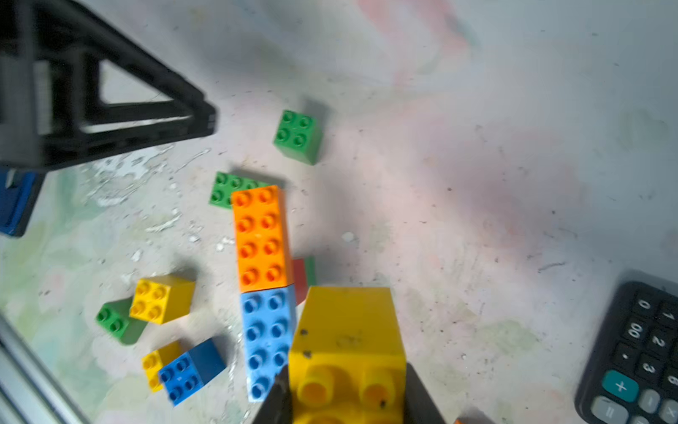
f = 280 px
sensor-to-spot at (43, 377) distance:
11.9 in
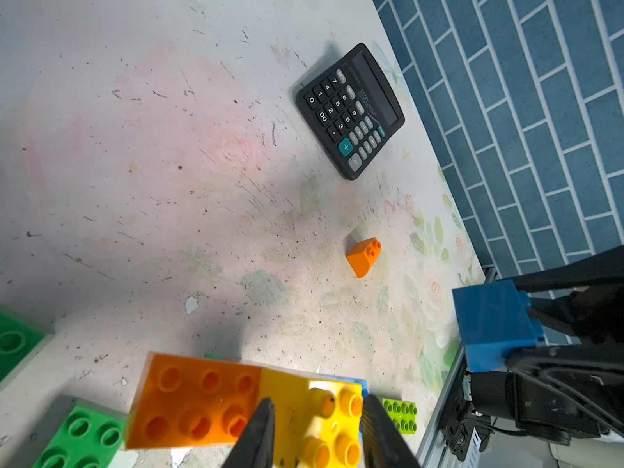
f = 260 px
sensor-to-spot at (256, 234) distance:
9.9 in
